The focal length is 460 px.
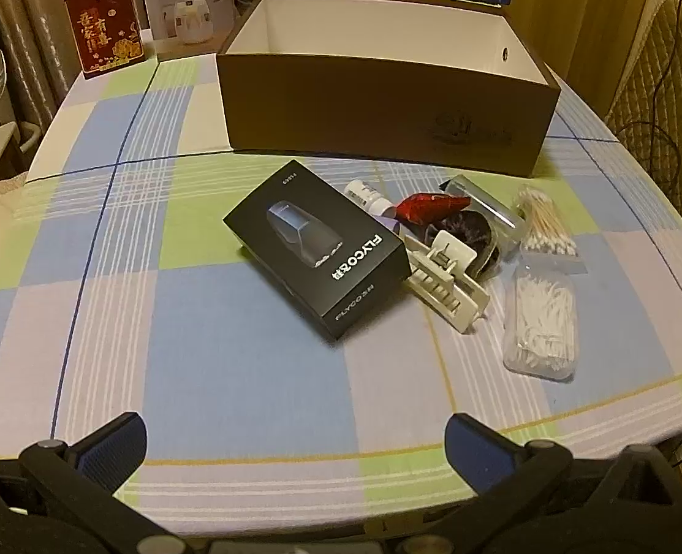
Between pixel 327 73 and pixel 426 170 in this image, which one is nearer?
pixel 327 73

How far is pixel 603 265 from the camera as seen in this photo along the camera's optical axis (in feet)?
1.32

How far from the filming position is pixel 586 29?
88.3 cm

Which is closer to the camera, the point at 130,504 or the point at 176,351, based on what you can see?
the point at 130,504

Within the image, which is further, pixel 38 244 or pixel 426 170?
pixel 426 170

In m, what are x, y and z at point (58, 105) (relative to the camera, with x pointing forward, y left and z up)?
(1.486, 1.106, 0.713)

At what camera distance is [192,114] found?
21.25 inches

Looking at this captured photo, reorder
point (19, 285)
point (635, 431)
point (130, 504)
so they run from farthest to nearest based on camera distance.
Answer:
point (19, 285) → point (635, 431) → point (130, 504)

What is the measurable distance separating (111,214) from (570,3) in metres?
1.04

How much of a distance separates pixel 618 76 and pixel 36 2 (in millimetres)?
1895

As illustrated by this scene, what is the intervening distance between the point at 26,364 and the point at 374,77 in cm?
40.4

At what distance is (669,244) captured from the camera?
431 millimetres

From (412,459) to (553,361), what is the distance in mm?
128

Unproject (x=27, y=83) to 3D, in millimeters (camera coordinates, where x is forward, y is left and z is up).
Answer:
(1342, 1178, 778)

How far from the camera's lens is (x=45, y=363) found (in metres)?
0.31

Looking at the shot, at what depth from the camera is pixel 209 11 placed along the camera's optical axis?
596 mm

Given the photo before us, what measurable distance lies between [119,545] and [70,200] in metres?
0.48

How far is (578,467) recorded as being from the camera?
8.4cm

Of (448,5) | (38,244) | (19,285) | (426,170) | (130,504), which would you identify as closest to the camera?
(130,504)

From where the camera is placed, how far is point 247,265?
0.38 meters

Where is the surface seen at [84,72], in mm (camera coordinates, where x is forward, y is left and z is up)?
(602, 403, 341)

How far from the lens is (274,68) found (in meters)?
0.41

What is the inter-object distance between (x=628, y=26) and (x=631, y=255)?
0.90 metres
